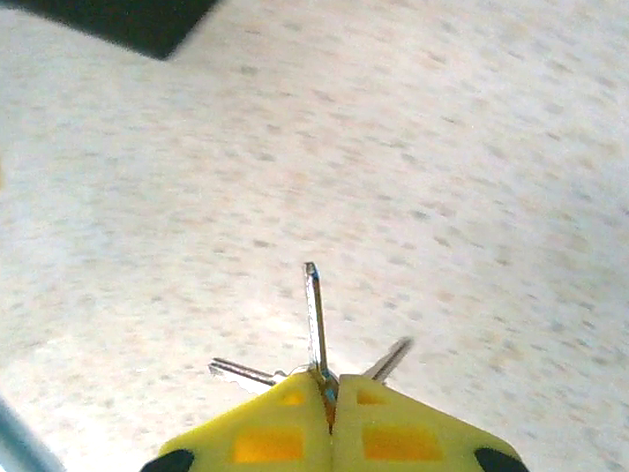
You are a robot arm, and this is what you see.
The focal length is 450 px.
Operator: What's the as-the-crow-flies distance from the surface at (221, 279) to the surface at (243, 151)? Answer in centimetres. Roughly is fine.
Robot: 6 centimeters
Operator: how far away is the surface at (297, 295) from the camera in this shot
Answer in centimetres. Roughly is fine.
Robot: 19 centimeters
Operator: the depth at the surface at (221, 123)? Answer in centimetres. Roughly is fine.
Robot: 20 centimeters
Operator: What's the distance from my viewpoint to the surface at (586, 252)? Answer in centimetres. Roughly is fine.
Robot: 14 centimeters
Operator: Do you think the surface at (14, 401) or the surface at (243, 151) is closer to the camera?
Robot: the surface at (243, 151)
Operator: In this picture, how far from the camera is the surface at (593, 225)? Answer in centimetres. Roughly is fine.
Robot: 13 centimeters
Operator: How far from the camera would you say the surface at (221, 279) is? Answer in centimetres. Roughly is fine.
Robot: 21 centimeters
